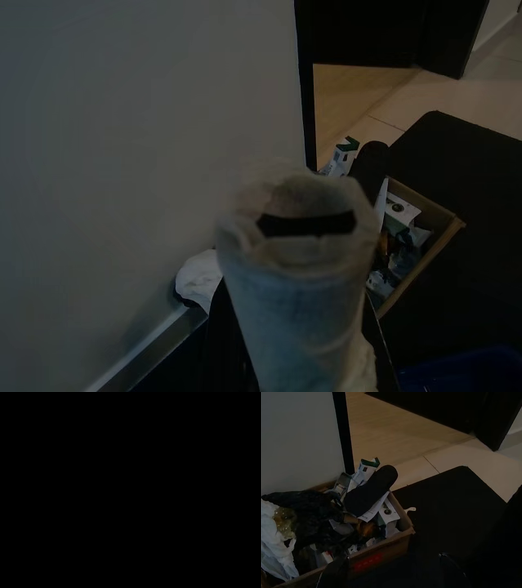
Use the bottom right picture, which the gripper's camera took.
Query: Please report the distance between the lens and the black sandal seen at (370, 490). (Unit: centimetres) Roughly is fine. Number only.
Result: 71
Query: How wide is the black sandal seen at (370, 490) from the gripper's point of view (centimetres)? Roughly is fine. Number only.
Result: 7
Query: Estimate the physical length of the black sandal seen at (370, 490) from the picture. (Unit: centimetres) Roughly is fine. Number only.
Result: 20
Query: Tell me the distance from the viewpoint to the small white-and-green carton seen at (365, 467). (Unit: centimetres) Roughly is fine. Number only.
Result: 70
